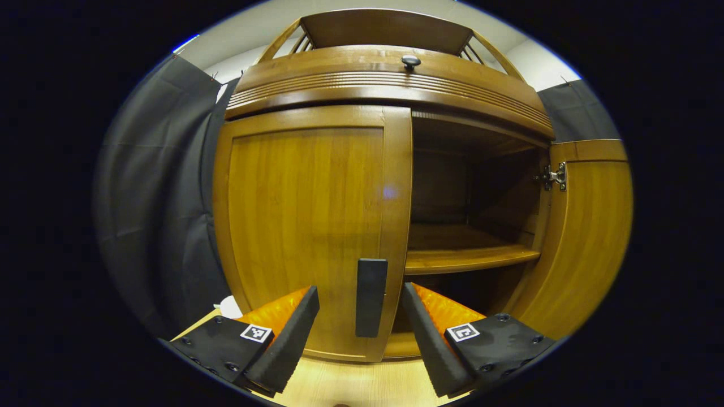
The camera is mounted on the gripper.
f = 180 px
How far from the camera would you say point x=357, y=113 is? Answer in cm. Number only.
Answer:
19.5
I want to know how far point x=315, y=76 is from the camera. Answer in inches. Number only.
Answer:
7.4
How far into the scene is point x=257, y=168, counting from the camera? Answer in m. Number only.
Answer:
0.208
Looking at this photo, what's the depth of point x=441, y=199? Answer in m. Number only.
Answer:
0.521
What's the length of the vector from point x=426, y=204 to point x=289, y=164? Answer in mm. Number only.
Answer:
432
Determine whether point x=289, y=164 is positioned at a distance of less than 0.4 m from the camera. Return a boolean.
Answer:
True
